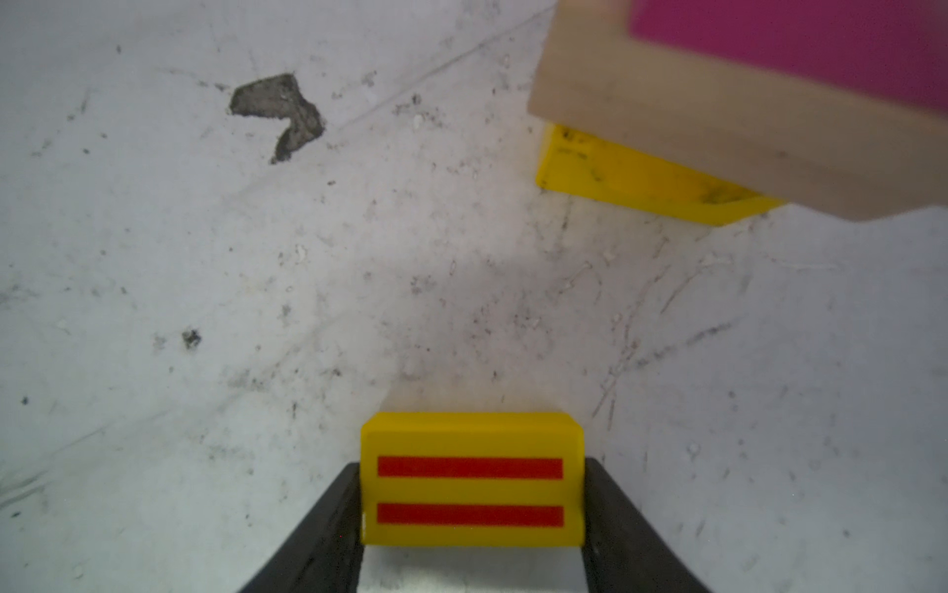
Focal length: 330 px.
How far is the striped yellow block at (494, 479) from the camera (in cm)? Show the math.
True size ≈ 5.7 cm
Edge pixels: (360, 479), (582, 479)
Apparent size = 582 - 360 = 222 px
Distance = focal length * true size / apparent size = 330 * 5.7 / 222 = 8.5 cm
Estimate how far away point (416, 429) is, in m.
0.087
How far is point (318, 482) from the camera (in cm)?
10.0
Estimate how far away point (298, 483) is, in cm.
10.0
